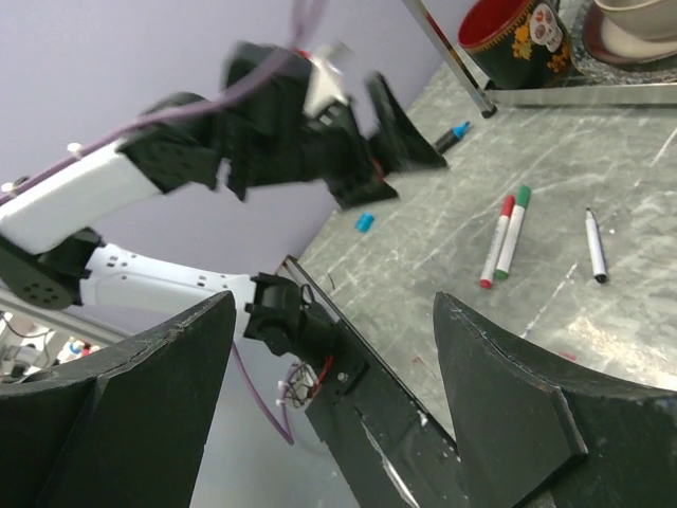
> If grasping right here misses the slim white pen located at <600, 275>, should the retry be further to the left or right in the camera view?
right
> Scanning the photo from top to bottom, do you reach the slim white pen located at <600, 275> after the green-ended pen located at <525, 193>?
yes
